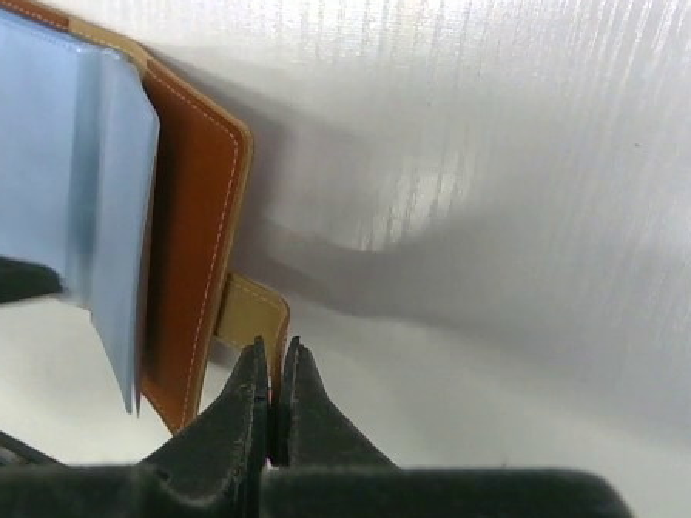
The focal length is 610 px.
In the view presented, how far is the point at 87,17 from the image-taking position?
0.191 metres

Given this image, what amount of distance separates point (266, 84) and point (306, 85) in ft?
0.042

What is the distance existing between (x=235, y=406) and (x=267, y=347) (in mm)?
49

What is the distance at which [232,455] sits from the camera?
82 millimetres

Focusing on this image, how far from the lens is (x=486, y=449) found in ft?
0.573

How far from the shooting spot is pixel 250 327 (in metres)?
0.158

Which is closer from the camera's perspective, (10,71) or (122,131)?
(122,131)

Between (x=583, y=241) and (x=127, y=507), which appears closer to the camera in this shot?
(x=127, y=507)

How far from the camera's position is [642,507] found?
6.30 inches

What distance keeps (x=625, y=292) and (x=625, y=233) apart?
0.047 feet

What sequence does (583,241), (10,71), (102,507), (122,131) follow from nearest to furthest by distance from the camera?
(102,507) → (583,241) → (122,131) → (10,71)

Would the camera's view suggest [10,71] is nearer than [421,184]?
No

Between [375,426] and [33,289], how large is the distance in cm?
11.0

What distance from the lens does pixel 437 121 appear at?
15.4 centimetres

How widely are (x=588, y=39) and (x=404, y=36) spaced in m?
0.042

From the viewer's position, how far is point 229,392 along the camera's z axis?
0.361ft

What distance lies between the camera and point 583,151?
0.142 metres

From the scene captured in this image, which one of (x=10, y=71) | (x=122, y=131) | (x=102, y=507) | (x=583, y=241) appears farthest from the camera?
(x=10, y=71)

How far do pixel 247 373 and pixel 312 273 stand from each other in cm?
6.4

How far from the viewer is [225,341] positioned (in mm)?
165

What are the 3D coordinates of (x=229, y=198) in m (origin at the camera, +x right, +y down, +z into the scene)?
(-0.028, -0.015, 0.146)

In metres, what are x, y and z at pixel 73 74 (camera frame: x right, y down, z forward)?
(-0.084, -0.057, 0.183)

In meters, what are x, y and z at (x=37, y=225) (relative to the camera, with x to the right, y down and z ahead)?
(-0.108, -0.012, 0.207)
